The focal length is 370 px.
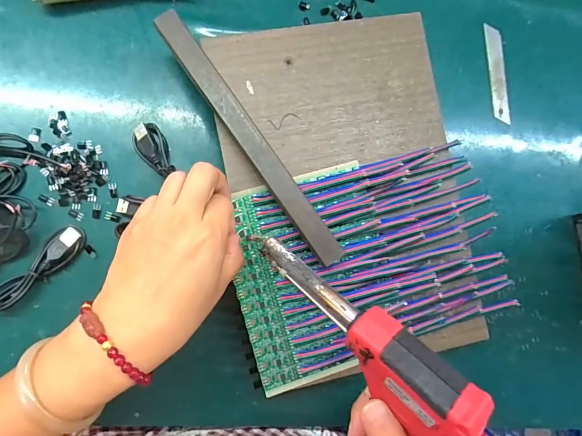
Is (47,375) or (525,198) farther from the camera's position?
(525,198)

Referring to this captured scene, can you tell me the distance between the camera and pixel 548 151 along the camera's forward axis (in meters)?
0.403

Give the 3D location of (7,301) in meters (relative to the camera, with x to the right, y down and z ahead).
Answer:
(-0.226, 0.066, 0.281)

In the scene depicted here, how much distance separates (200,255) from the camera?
22.7 centimetres

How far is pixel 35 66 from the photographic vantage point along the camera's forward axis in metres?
0.309

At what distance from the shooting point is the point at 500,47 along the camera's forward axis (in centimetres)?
39.5

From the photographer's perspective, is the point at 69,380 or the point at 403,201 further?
the point at 403,201

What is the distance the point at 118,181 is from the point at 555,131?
0.437 meters

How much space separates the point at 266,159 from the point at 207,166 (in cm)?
5.7

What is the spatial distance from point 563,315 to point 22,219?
51.7 centimetres

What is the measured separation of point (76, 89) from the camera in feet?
1.028

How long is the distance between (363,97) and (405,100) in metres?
0.039

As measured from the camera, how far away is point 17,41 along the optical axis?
12.10 inches

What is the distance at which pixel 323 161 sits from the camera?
321 mm

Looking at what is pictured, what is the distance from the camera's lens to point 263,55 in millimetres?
316

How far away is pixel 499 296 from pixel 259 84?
30.9cm

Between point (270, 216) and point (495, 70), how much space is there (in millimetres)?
284

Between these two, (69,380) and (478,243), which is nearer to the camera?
(69,380)

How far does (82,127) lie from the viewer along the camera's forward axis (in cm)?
31.3

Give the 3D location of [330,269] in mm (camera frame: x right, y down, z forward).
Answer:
(32, 43, 311)

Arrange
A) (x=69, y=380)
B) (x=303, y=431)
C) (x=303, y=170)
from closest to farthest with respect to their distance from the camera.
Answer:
1. (x=69, y=380)
2. (x=303, y=170)
3. (x=303, y=431)

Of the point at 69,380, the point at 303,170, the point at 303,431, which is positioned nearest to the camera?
the point at 69,380

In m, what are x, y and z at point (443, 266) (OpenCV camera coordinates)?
(0.129, 0.042, 0.325)
